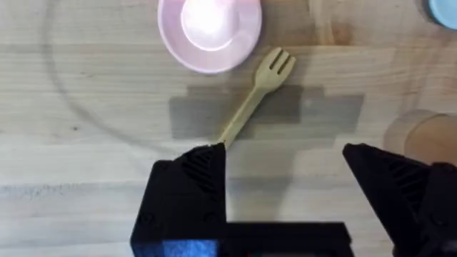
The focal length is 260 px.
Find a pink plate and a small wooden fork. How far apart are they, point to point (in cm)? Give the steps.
Pink plate: at (210, 28), depth ≈ 20.7 cm
Small wooden fork: at (278, 63), depth ≈ 22.8 cm
Difference in the image plane ≈ 6.3 cm
Depth difference = 22.8 − 20.7 = 2.1 cm
Total distance = √(difference in the image plane² + depth difference²) = √(6.3² + 2.1²) = 6.6 cm
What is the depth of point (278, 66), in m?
0.229
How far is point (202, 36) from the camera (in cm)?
20.9
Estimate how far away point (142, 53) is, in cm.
21.8
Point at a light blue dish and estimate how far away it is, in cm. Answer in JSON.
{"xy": [445, 18], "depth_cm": 21.3}
